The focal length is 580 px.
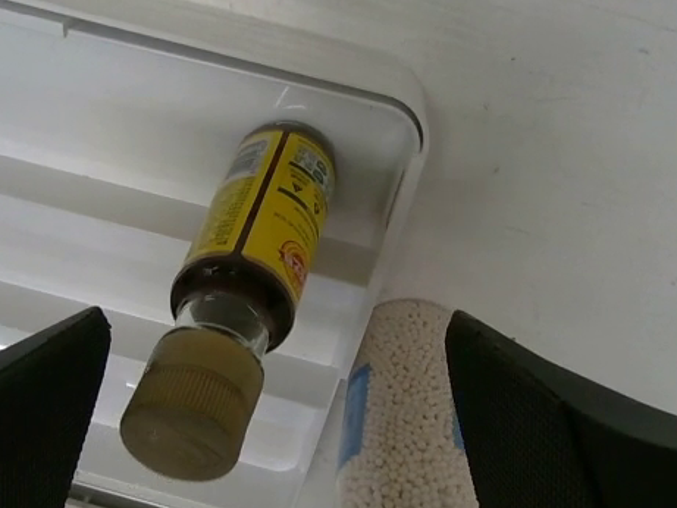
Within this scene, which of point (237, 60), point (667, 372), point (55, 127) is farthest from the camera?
point (667, 372)

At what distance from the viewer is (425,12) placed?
0.221 m

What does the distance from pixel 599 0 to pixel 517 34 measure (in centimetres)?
2.9

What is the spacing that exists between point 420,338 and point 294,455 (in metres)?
0.143

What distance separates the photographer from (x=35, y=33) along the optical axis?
0.758 ft

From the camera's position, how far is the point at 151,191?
26.7 cm

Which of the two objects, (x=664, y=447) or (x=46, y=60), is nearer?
(x=664, y=447)

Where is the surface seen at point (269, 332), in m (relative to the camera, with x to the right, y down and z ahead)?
(-0.019, 0.022, 0.159)

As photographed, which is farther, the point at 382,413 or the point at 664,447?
the point at 382,413

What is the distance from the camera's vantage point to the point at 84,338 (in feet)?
0.429

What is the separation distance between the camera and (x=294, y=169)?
207 millimetres

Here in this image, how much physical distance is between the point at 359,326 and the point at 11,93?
0.186 metres

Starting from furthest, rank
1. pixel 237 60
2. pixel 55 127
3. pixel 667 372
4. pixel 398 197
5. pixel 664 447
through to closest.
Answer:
1. pixel 667 372
2. pixel 55 127
3. pixel 398 197
4. pixel 237 60
5. pixel 664 447

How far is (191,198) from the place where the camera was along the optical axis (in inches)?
10.53

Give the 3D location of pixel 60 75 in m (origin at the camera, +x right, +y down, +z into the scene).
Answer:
(-0.120, -0.077, 0.240)

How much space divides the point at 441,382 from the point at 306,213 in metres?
0.102

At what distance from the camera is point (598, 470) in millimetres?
76

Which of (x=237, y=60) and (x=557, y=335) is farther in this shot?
(x=557, y=335)

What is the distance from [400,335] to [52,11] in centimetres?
19.4

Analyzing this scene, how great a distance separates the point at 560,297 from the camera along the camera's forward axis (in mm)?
283

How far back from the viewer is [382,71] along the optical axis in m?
0.218

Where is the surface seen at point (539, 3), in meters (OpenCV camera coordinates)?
(0.074, -0.092, 0.216)

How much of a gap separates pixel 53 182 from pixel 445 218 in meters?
0.185
